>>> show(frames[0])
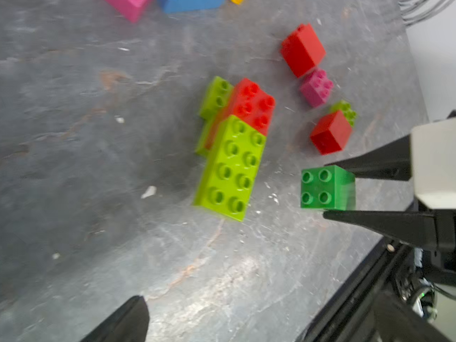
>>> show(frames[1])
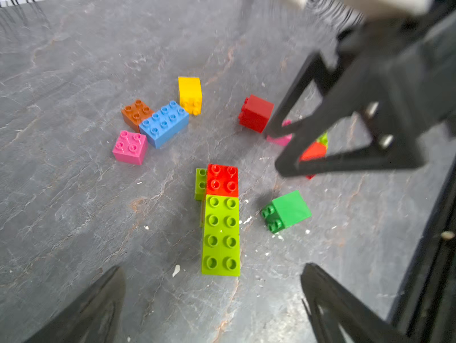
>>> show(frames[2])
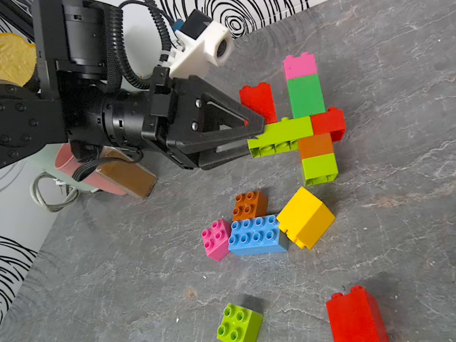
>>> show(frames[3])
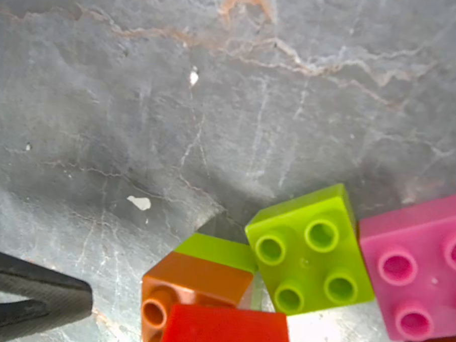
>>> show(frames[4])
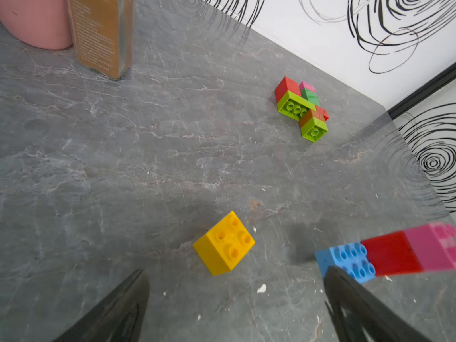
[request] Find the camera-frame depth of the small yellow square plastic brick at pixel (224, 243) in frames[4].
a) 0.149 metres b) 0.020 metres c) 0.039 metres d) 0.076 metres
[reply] a
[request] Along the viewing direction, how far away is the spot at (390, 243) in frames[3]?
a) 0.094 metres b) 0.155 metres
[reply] a
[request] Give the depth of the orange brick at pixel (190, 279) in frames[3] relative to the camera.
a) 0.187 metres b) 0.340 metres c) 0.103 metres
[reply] c
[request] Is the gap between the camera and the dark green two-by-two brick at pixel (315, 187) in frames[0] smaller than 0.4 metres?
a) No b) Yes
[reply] b
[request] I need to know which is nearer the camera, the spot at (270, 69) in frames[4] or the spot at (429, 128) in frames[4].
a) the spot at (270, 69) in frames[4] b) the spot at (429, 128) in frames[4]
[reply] a
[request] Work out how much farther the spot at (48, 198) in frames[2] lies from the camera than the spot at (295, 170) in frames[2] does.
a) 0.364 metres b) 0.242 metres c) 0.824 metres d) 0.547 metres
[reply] a
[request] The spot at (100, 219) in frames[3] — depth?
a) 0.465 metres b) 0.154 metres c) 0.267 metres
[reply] b
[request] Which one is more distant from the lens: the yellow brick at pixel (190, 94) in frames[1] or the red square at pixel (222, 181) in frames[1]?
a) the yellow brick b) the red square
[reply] a
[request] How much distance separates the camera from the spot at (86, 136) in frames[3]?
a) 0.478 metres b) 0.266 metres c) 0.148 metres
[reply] c
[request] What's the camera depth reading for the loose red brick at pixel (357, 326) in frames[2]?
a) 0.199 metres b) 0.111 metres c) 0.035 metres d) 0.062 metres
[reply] a
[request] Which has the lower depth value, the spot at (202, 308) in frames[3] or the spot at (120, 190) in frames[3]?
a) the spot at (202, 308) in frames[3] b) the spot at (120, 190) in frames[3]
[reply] a
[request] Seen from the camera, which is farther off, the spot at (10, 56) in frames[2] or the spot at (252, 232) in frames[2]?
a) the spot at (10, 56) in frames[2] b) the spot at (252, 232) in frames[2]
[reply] a
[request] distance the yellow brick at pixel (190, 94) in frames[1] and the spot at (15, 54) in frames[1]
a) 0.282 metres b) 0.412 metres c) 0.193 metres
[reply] a
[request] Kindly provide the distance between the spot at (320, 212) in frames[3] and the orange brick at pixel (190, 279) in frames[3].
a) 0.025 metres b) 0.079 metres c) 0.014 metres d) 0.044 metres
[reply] d
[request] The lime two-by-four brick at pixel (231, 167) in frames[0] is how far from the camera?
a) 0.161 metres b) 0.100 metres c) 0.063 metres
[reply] a
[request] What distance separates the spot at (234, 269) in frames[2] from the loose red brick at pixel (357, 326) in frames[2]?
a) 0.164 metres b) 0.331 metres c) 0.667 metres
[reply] a
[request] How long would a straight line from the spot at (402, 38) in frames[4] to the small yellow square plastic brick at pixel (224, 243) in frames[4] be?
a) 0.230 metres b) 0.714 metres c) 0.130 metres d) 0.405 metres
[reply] b
